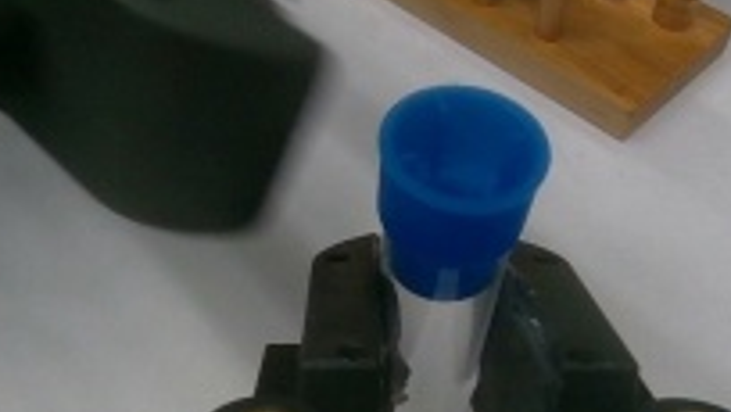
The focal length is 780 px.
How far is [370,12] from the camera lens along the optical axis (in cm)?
32.4

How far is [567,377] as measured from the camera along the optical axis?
0.234 feet

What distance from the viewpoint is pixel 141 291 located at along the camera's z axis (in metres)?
0.24

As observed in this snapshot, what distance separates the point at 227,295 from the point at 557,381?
6.97 inches

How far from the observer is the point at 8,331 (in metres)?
0.23

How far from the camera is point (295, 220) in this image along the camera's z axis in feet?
0.84

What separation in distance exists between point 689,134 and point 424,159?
0.24 meters

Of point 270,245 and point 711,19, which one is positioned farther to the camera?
point 711,19

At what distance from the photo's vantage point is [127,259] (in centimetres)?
24.8

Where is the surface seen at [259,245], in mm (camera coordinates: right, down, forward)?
(-34, 13, 250)

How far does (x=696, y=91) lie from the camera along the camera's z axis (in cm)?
29.0

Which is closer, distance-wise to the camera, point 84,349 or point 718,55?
point 84,349

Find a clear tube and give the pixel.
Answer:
[442, 356]

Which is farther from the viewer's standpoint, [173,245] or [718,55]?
[718,55]

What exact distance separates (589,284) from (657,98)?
0.08 meters

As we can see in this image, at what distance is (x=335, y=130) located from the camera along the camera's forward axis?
0.922ft

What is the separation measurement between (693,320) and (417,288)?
0.18 meters

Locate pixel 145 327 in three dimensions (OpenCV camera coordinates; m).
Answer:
(-0.066, 0.037, 0.231)
